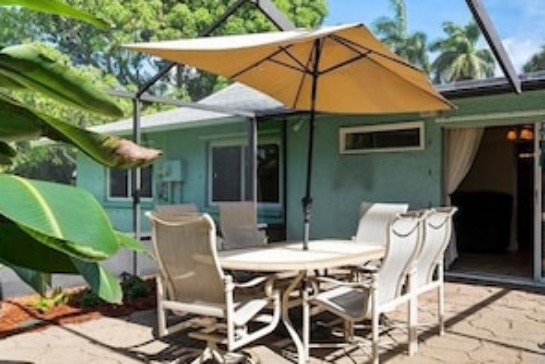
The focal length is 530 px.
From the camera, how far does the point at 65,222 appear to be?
4.33 ft

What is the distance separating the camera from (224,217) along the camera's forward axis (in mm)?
6508

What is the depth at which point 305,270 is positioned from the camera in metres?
4.35

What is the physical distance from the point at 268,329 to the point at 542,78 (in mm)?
5503

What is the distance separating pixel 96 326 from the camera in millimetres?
5299

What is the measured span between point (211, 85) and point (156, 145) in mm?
11064

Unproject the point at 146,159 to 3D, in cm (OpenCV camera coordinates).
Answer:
(-45, -8, 182)

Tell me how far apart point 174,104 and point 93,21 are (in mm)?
5801

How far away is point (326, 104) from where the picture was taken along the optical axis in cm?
638

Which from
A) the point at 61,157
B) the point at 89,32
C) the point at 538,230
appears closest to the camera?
the point at 538,230

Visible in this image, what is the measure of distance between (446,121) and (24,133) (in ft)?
25.3

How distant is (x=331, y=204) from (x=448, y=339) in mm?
5095

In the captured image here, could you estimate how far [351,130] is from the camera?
971 centimetres

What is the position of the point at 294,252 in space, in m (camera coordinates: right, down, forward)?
(0.19, 0.67, 5.03)

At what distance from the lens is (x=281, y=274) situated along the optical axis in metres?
4.61

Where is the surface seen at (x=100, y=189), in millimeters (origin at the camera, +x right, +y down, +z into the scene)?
(-4918, 206, 14637)

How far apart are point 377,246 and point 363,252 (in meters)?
0.47

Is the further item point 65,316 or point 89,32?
point 89,32

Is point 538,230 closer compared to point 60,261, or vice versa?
point 60,261

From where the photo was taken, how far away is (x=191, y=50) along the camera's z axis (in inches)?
171

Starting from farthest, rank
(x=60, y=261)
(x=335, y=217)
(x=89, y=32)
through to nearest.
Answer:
(x=89, y=32), (x=335, y=217), (x=60, y=261)

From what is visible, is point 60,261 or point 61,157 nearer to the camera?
point 60,261

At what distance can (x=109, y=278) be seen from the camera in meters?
2.32
